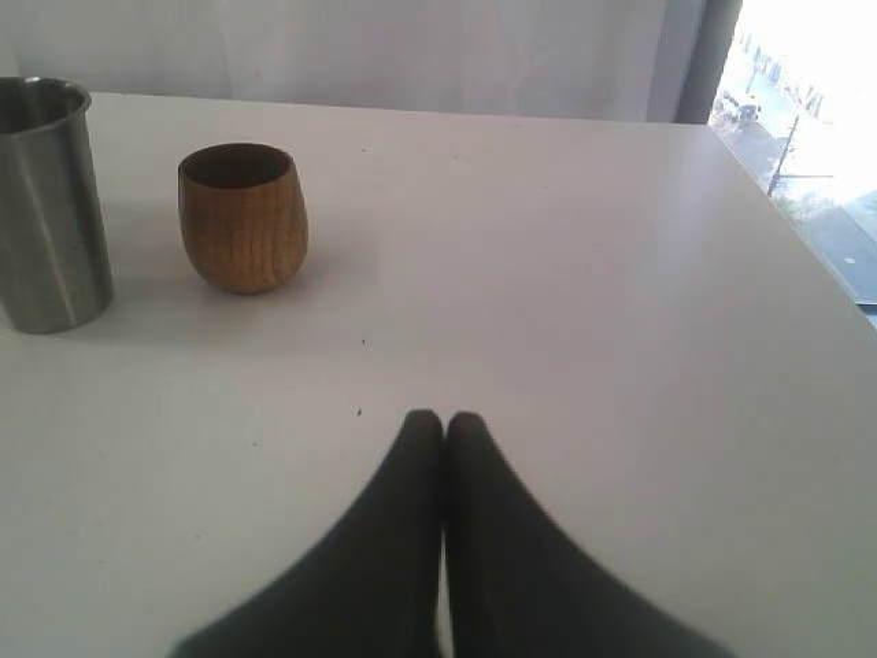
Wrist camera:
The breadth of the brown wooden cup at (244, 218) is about 7.9 cm.
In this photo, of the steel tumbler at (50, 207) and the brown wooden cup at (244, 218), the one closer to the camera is the steel tumbler.
